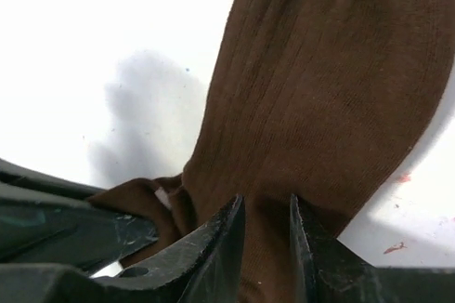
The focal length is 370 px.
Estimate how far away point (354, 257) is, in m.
0.087
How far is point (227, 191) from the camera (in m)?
0.169
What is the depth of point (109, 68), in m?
0.204
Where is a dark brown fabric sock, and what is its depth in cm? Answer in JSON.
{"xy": [332, 68], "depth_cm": 13.0}
